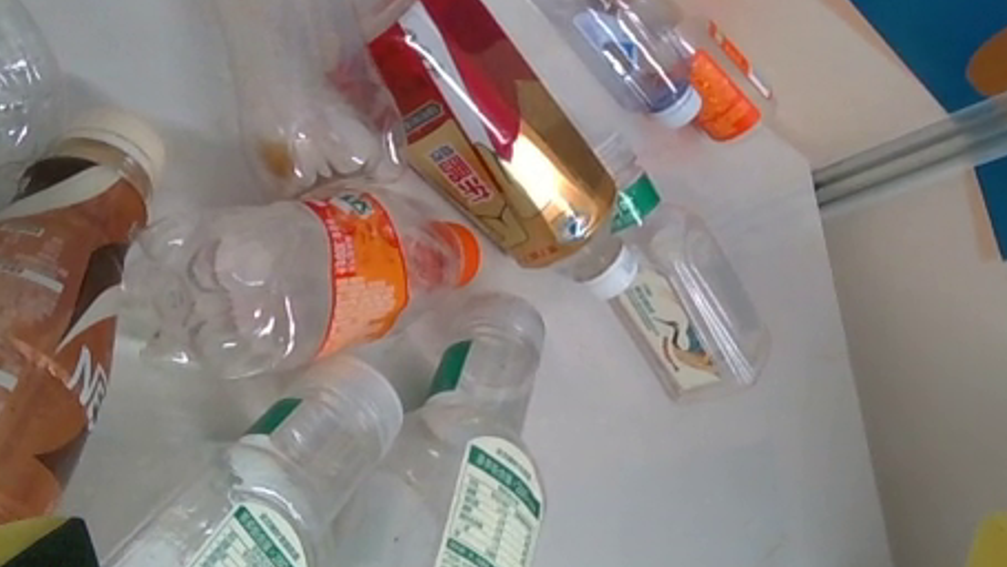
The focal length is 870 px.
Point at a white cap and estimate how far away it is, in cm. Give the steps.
Pixel: (111, 127)
Opposite edges: (81, 117), (165, 162)
Size in pixels = sqrt((165 - 81)**2 + (162 - 117)**2) = 95 px
Real size ~ 2.9 cm
Distance from the camera = focal length * real size / size in pixels = 870 * 2.9 / 95 = 26.6 cm
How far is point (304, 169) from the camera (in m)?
0.316
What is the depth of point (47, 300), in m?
0.217
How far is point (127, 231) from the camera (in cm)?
25.6
